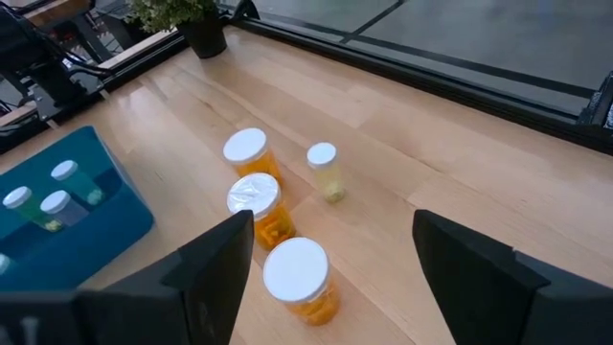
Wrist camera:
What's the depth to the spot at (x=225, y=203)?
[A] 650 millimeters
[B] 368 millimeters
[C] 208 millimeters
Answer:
B
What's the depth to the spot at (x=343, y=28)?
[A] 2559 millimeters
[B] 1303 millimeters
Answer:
A
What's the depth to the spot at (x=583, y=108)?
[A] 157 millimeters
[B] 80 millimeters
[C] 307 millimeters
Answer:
C
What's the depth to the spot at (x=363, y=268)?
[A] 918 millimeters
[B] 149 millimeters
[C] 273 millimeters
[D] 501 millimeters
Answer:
C
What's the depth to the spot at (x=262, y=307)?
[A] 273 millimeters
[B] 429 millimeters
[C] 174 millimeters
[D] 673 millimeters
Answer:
A
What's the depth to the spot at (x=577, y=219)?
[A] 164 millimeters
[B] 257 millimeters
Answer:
B
